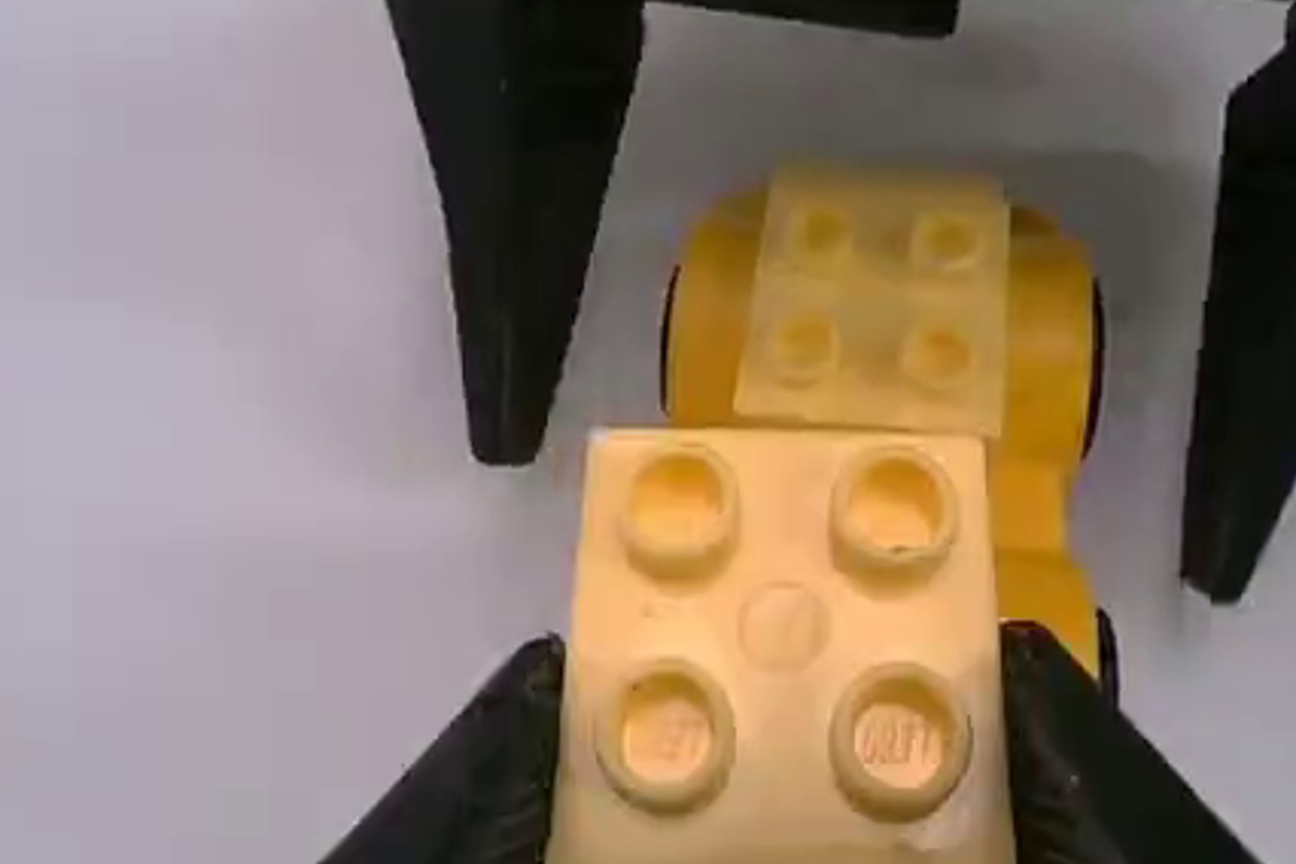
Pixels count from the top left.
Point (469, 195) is 53 mm above the work surface.
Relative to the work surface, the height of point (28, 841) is 0 mm.
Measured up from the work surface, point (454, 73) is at 64 mm.
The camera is 166 mm above the work surface.
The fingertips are 68 mm off the work surface.
